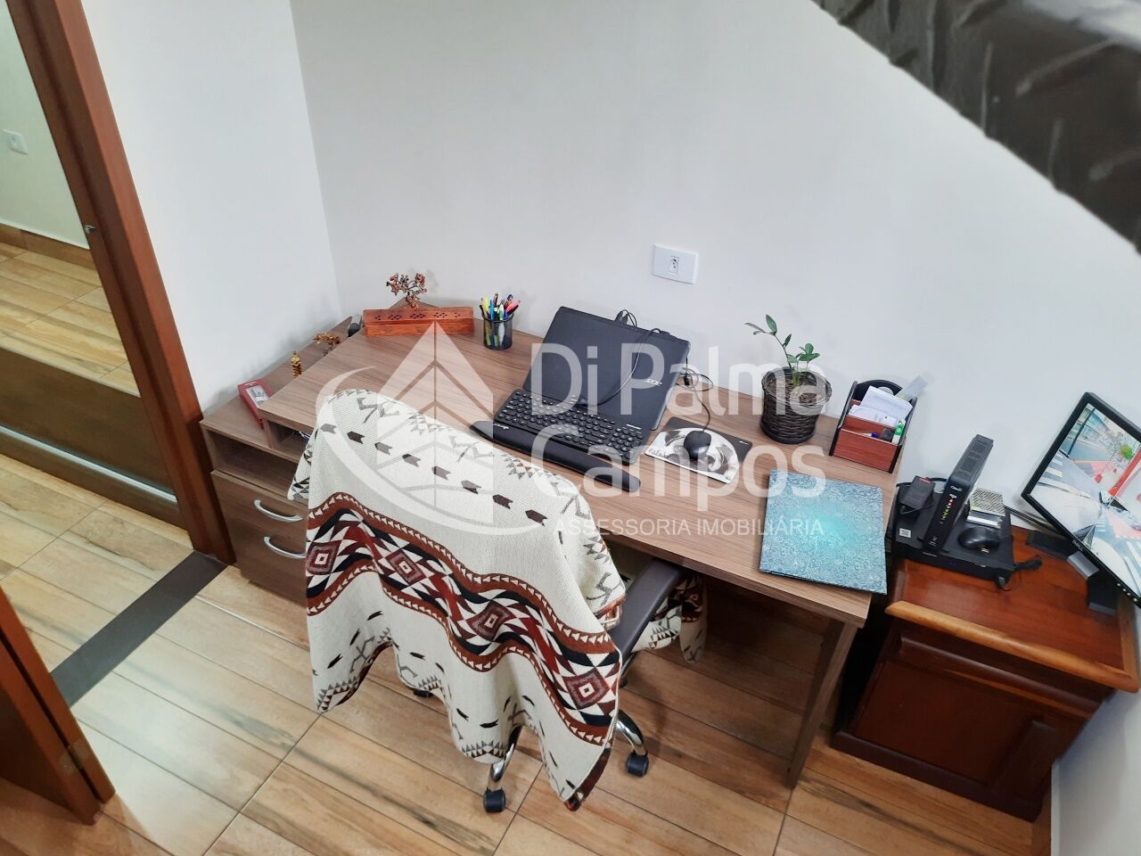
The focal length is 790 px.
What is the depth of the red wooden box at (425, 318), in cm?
233.1
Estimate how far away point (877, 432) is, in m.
1.85
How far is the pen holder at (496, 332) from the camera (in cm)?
230.1
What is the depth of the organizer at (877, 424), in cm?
192.1
